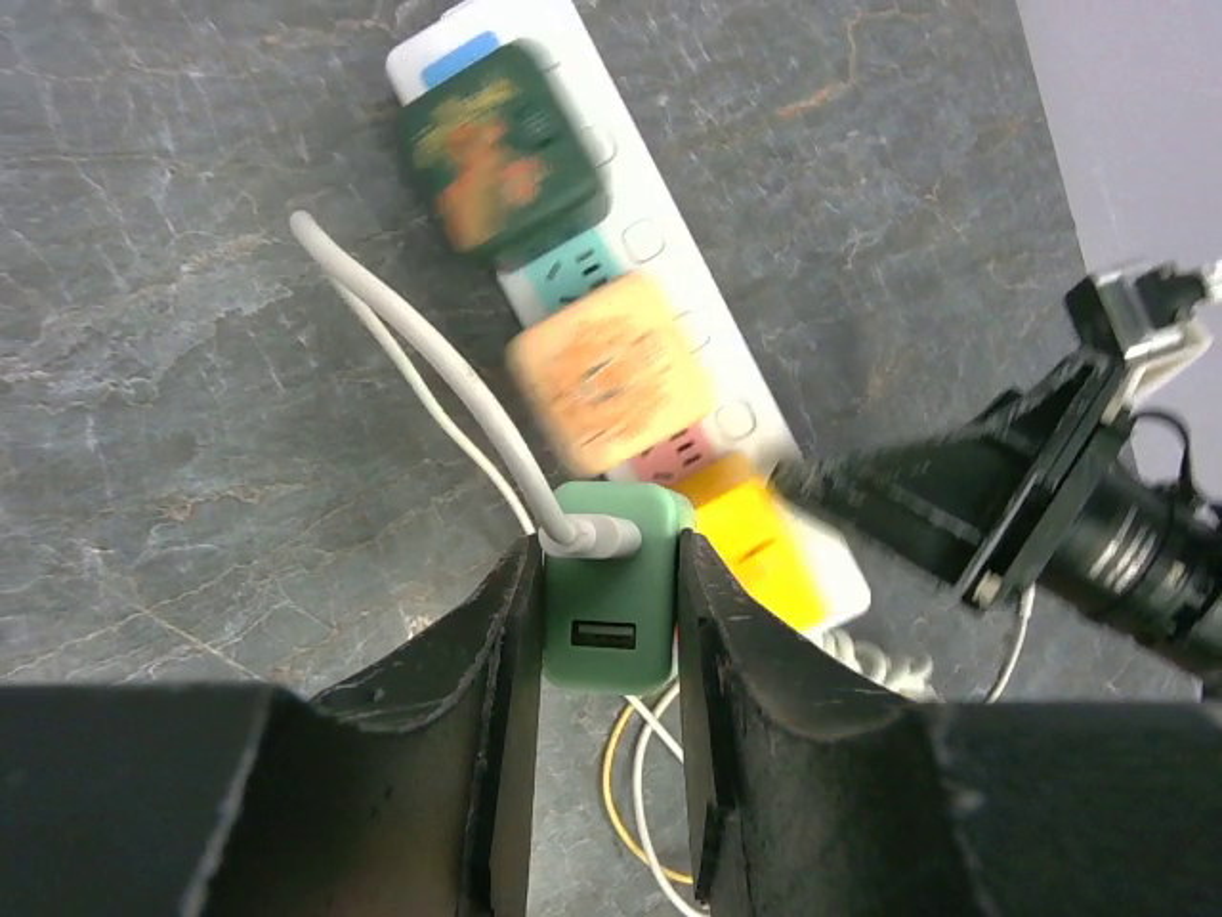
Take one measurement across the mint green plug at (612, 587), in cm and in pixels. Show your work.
Actual size ≈ 3.9 cm
Edges: (597, 691), (628, 483)
Apparent size = √((628 − 597)² + (691 − 483)²) = 210 px
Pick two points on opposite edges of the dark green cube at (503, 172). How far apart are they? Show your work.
Actual size ≈ 7.3 cm
Edges: (447, 78), (548, 249)
Apparent size = √((548 − 447)² + (249 − 78)²) = 199 px
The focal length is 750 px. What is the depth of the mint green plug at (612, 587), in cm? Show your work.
Distance from the camera = focal length × actual size ÷ apparent size = 750 × 3.9 ÷ 210 = 13.9 cm
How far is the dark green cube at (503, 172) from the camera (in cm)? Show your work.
Distance from the camera = focal length × actual size ÷ apparent size = 750 × 7.3 ÷ 199 = 27.5 cm
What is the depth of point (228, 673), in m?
0.263
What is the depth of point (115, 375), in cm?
25.8
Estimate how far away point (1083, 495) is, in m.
0.272
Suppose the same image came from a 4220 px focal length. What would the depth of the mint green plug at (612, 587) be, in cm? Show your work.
Distance from the camera = focal length × actual size ÷ apparent size = 4220 × 3.9 ÷ 210 = 78.4 cm
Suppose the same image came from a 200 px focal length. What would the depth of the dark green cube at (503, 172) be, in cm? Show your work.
Distance from the camera = focal length × actual size ÷ apparent size = 200 × 7.3 ÷ 199 = 7.3 cm
